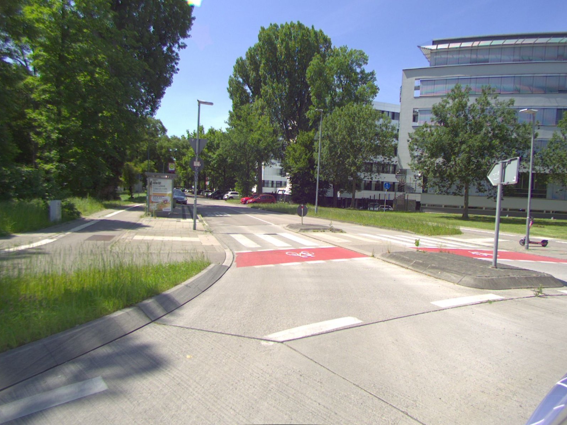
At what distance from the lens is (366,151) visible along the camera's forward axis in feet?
128

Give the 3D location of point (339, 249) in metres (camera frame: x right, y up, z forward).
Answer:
(1.66, -1.06, 10.36)

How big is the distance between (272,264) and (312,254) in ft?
5.25

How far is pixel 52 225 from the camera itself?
1270cm

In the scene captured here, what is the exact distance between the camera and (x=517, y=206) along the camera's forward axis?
38072 mm

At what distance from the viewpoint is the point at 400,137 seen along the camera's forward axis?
40.7 meters

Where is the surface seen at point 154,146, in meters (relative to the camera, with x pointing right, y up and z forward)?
(-27.69, 13.73, 75.41)

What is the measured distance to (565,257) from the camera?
37.3ft

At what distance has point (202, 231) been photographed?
14069 millimetres

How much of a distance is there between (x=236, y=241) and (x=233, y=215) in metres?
13.5

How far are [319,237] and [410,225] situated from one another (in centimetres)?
827

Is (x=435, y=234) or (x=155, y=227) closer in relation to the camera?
(x=155, y=227)

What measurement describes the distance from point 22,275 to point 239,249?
5.65 m

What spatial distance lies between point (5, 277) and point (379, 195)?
197 feet

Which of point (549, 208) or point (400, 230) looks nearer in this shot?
point (400, 230)

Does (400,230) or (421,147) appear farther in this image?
(421,147)

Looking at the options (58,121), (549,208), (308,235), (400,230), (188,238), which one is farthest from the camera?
(549,208)

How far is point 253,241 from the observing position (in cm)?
1209

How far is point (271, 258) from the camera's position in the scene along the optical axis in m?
8.93

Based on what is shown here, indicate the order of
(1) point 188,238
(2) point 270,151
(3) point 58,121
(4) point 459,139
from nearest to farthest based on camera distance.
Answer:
(1) point 188,238 → (3) point 58,121 → (4) point 459,139 → (2) point 270,151

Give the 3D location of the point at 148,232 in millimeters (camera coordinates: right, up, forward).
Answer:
(-4786, -701, 12526)

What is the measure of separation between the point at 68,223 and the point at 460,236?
1717cm

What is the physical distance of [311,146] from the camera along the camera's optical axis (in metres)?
52.1
